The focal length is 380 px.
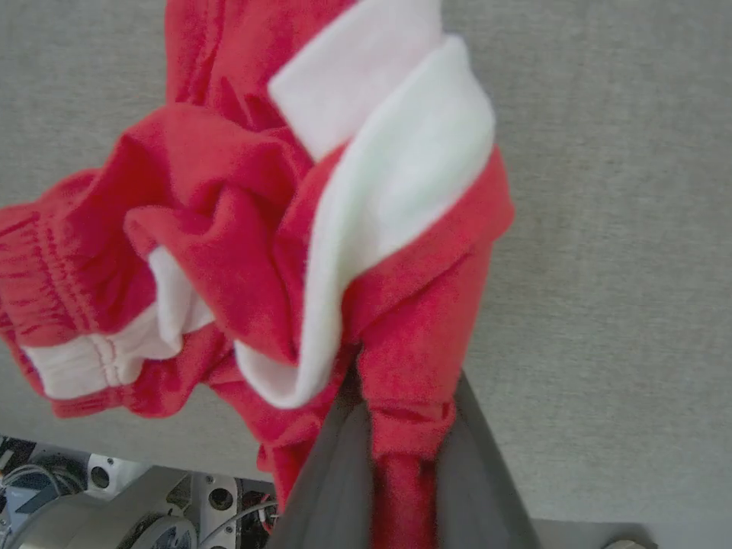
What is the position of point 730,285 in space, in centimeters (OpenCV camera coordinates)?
(12.7, 0.4, 11.6)

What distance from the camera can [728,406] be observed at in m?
0.120

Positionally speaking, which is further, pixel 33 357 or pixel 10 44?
pixel 10 44

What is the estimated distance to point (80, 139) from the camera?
0.136 meters

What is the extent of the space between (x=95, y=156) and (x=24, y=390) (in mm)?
111

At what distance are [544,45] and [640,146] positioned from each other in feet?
0.151

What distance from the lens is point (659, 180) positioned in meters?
0.115

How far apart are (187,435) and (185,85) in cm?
12.8

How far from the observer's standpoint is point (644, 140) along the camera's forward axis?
0.374 ft

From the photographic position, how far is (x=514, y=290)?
126 mm

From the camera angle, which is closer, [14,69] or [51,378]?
[51,378]

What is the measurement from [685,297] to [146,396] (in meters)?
0.173

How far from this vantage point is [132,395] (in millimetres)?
104

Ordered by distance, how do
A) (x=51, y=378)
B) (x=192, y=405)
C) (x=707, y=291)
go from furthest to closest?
(x=192, y=405), (x=707, y=291), (x=51, y=378)

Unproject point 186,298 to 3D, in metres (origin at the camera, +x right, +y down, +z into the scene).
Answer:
(-0.043, 0.006, 0.095)

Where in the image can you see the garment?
(347, 251)

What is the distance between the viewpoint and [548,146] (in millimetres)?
118

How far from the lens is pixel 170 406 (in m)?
0.110
